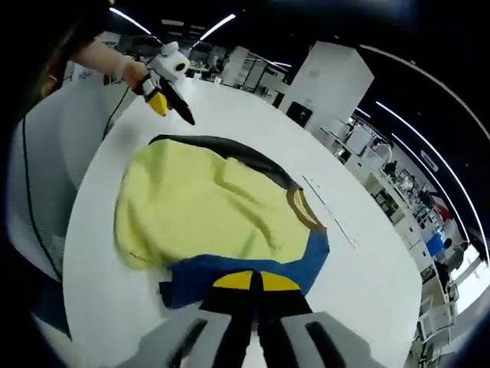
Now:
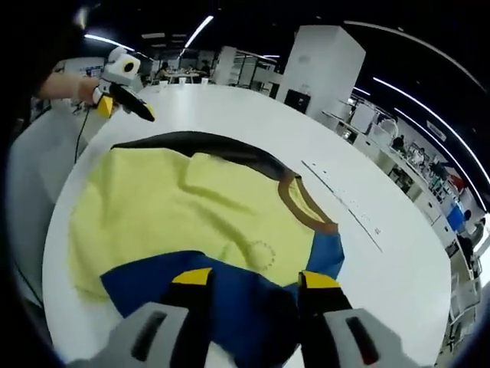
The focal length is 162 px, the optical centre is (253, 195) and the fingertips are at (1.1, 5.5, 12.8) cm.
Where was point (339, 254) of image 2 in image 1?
[326, 248]
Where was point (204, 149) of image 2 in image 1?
[235, 155]
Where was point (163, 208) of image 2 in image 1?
[204, 197]
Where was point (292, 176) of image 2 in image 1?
[296, 187]
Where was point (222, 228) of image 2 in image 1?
[248, 218]
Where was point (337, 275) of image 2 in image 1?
[323, 263]
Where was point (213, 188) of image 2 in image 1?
[242, 187]
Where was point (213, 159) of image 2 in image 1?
[241, 164]
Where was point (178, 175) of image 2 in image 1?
[215, 173]
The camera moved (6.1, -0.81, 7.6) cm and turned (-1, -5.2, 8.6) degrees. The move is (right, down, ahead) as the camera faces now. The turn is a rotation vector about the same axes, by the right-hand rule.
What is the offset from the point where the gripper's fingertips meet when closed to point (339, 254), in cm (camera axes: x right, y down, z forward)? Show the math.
Match in image 1: (326, 248)
Lens distortion: too large to triangulate
Estimated depth: about 19.4 cm
Right of the camera: about 12.0 cm
Down from the camera: about 8.2 cm
From the fingertips = (right, down, depth) - fingertips = (12.0, 8.2, 19.4) - (1.1, 5.5, 12.8) = (10.9, 2.7, 6.6) cm
Between the fingers? no
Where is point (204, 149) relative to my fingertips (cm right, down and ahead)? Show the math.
Match in image 1: (235, 155)
Lens distortion: small
With the camera's turn undone = (235, 155) rotated by (1, 5.2, -8.6) degrees = (244, 154)
Parallax in x = 244 - 204 = 40 px
Pixels from centre = 244 - 253 = -9 px
Depth = (focal length * move right - pixels from centre * move ahead) / parallax = (162 * 6.1 - (-9) * 7.6) / 40 = (988.2 - (-68.4)) / 40 = 1056.6 / 40 = 26.4 cm
Right of the camera: about -8.6 cm
Down from the camera: about -8.1 cm
From the fingertips = (right, down, depth) - fingertips = (-8.6, -8.1, 26.4) - (1.1, 5.5, 12.8) = (-9.7, -13.6, 13.6) cm
Between the fingers? no
